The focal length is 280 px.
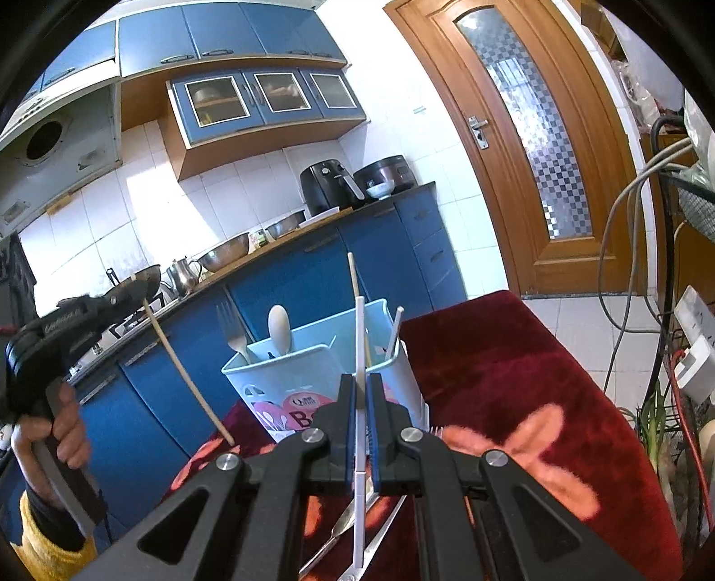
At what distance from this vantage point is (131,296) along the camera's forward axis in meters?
0.182

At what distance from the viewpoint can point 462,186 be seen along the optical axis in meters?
1.399

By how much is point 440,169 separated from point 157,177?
1493 millimetres

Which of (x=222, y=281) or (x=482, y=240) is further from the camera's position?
(x=482, y=240)

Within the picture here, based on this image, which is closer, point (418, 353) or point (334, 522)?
point (334, 522)

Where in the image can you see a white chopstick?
[358, 404]

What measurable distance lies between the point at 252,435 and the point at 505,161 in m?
1.509

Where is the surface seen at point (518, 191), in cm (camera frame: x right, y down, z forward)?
(82.7, -52.8, 119.1)

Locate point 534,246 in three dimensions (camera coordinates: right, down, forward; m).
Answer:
(0.954, -0.257, 1.261)

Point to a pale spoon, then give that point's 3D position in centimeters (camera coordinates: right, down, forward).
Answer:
[279, 328], at (-8.7, 4.1, 29.8)

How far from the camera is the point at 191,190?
110.5 cm

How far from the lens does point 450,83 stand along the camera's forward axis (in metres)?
1.102

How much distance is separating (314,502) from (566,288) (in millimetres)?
1572

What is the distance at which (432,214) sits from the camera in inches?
58.76

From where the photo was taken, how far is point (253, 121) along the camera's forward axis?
1008mm

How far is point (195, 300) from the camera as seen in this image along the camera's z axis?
26.12 inches

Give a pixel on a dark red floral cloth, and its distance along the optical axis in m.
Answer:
(514, 382), 0.266 m

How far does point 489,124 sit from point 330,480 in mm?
1541

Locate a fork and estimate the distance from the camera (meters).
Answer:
(233, 334), 0.314 meters

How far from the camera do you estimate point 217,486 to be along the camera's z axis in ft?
0.165

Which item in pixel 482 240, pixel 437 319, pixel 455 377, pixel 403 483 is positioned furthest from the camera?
pixel 482 240

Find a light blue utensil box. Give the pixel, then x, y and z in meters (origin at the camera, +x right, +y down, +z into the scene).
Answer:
[321,373], at (-0.032, 0.074, 0.238)
